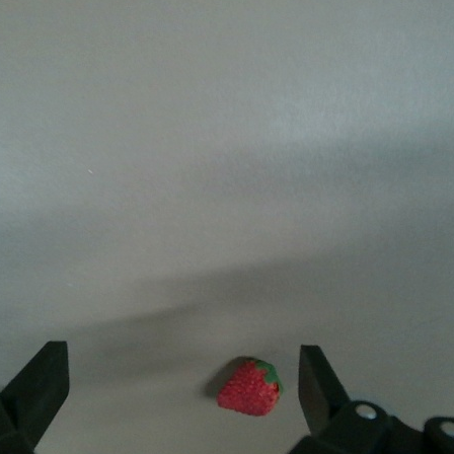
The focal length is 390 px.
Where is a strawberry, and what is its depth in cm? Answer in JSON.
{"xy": [251, 391], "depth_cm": 22.8}
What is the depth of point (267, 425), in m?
0.258
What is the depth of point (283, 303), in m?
0.251
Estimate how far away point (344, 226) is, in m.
0.251
